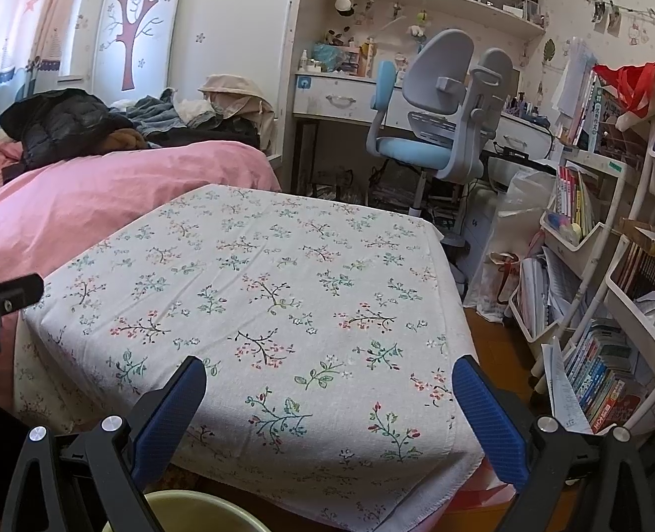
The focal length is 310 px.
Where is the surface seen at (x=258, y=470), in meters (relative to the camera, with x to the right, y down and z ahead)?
(-0.058, 0.170, 0.210)

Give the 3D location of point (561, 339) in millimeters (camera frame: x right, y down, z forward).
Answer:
(666, 205, 669)

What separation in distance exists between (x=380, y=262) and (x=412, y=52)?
1686 mm

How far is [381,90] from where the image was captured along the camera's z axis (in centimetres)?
88.1

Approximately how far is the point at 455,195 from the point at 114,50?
2.17 meters

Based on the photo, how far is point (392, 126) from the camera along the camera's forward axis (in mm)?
1118

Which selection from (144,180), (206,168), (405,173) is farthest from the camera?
(405,173)

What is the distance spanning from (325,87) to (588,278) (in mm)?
1240

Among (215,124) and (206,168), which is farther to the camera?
(215,124)

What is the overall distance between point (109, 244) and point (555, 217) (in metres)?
1.08

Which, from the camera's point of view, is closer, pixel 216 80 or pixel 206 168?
pixel 206 168

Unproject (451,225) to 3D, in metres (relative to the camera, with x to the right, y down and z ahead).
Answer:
(0.638, -0.211, 1.488)

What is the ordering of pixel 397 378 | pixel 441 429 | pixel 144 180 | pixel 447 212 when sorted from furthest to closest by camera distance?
1. pixel 447 212
2. pixel 144 180
3. pixel 397 378
4. pixel 441 429

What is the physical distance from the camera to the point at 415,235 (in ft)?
1.73

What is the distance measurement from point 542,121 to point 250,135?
1377 millimetres

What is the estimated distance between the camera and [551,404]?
0.52 meters

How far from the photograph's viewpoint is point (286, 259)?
0.40 metres

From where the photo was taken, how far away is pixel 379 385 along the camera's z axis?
225mm

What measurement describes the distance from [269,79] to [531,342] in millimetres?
1431

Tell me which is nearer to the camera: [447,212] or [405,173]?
[447,212]

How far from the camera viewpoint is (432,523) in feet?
0.63

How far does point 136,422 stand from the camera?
6.3cm

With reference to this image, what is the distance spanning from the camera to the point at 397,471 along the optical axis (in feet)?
0.62
